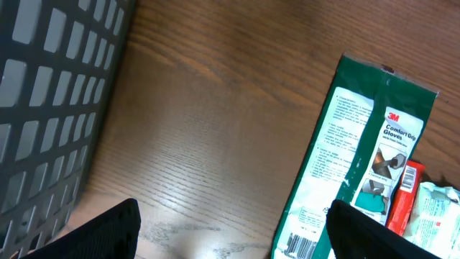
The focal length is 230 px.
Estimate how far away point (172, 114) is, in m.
0.29
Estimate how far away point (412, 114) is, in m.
0.30
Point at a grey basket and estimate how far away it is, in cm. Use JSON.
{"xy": [62, 35], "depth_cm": 15.2}
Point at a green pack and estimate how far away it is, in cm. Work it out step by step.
Position in the image: (376, 111)
Edges: (305, 153), (395, 187)
Size in the image = √((395 − 305)² + (187 − 153)²) = 96 px
True size ≈ 12.3 cm
Depth = focal length × true size ÷ size in the image = 230 × 12.3 ÷ 96 = 29.5 cm
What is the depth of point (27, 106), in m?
0.14
